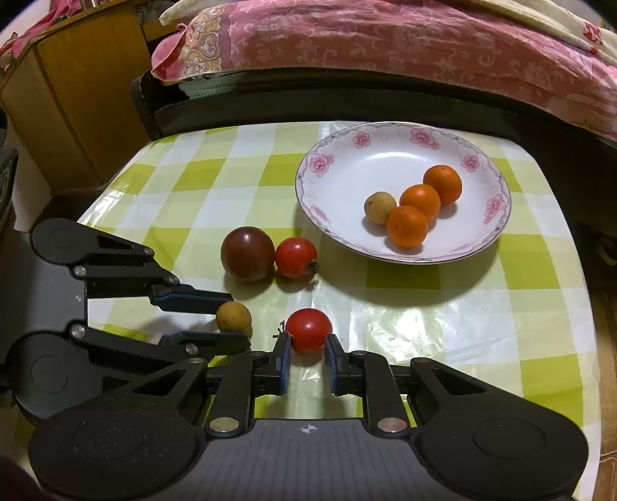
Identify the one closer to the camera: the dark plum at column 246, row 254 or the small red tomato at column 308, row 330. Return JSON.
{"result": "small red tomato"}
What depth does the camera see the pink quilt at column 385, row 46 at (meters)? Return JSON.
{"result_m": 0.238}
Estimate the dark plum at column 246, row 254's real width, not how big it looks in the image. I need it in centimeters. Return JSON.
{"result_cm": 4.1}
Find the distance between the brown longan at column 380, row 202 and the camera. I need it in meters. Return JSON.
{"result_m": 0.204}
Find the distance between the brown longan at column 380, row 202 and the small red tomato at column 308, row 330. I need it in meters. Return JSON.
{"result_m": 0.111}
